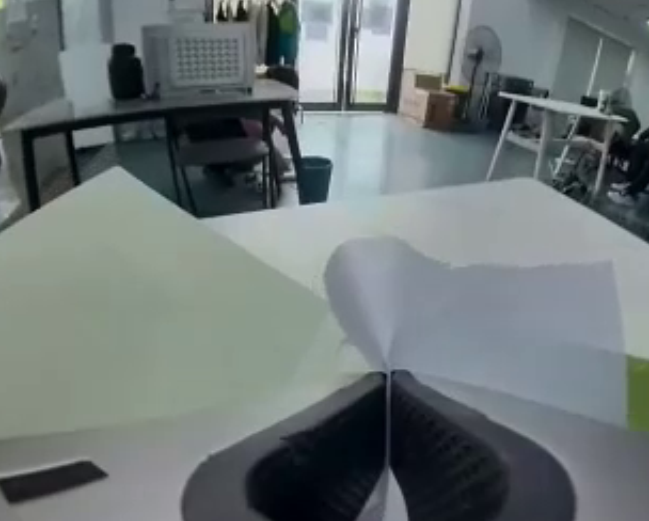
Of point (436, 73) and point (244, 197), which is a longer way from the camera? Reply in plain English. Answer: Point (436, 73) is more distant.
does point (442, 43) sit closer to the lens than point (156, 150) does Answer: No.
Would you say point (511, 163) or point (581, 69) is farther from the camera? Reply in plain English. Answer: I'd go with point (581, 69).
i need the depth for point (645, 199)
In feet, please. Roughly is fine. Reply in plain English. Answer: Close to 9 ft.
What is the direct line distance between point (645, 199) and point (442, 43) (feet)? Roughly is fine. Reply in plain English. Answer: 14 ft or so.
